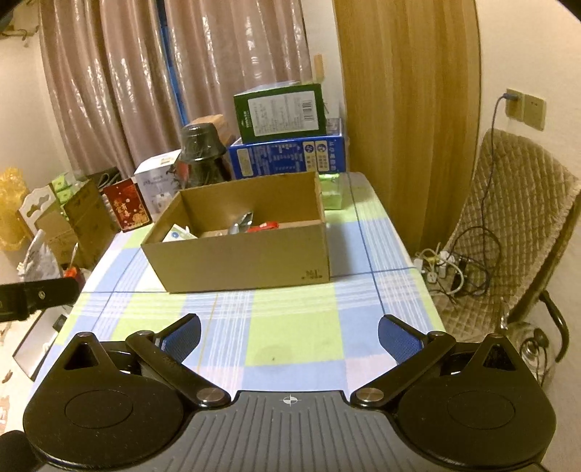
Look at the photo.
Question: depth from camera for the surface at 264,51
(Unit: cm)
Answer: About 121.3 centimetres

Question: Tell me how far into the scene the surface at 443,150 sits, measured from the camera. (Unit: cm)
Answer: About 79.4 centimetres

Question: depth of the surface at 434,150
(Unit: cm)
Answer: About 79.4 centimetres

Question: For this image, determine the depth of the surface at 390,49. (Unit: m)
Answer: About 0.596 metres

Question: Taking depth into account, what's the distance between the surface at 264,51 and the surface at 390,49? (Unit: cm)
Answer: About 90.9 centimetres

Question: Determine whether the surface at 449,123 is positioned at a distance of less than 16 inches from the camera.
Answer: No

